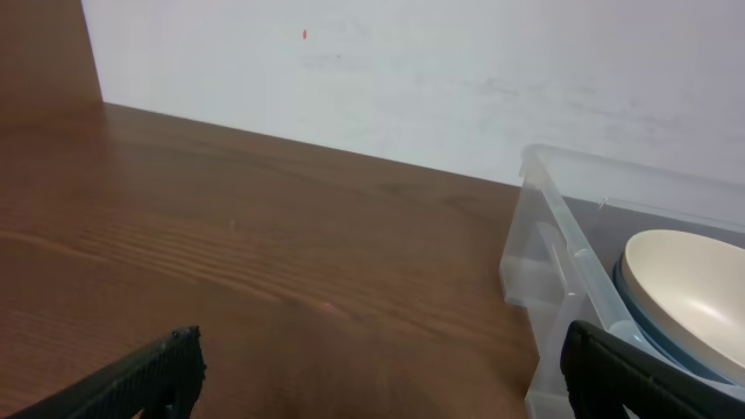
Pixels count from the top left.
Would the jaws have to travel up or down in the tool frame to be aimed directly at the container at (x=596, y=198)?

In the end effector's frame, pointing straight at the container at (x=596, y=198) requires the gripper to move down.

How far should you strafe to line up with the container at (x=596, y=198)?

About 22.4 centimetres to the right.

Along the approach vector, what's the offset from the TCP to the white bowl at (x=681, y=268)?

20.2 centimetres forward.

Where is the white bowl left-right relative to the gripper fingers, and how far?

It comes to 26.8 centimetres to the right.

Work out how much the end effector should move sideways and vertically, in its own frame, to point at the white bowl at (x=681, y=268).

Go 26.8 centimetres to the right and 11.8 centimetres down.

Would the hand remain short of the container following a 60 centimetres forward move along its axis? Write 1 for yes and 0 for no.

0

